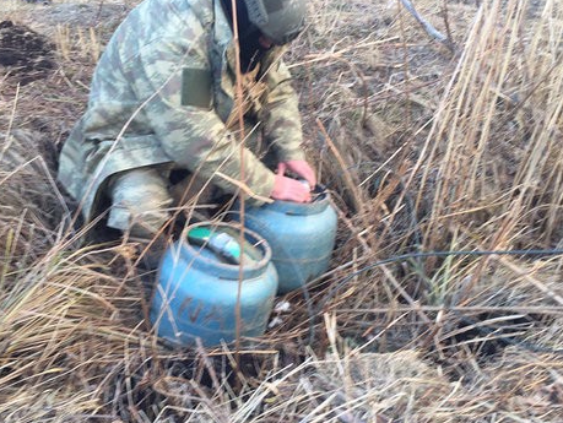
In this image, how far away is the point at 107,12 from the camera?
4.62 metres

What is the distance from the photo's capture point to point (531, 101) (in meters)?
2.89

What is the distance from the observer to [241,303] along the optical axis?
2.10 m

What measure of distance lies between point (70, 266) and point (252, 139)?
105 centimetres

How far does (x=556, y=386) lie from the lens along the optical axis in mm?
2035

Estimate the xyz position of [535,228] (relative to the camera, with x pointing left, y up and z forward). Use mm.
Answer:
(-1031, -70, 2733)

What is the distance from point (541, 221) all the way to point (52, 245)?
1924mm

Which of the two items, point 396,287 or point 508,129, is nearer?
point 396,287

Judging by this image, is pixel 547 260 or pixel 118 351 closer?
pixel 118 351

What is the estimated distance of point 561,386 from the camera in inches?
80.0

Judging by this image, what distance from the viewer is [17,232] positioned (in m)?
2.31

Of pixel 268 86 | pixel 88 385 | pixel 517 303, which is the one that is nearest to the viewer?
pixel 88 385

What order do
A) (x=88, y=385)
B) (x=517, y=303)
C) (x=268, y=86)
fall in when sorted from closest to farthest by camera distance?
(x=88, y=385) < (x=517, y=303) < (x=268, y=86)

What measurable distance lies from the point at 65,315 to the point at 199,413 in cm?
58

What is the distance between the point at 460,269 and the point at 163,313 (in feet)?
3.69

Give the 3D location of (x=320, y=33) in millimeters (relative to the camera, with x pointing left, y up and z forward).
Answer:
(-245, 1111, 4214)

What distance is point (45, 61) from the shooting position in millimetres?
3709

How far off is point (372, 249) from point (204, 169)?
26.6 inches

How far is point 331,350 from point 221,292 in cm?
46

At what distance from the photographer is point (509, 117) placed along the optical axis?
286 centimetres

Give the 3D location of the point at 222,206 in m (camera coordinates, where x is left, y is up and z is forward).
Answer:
(0.23, 0.02, 2.67)

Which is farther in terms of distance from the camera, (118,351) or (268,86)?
(268,86)

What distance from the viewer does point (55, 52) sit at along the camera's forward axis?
382 cm
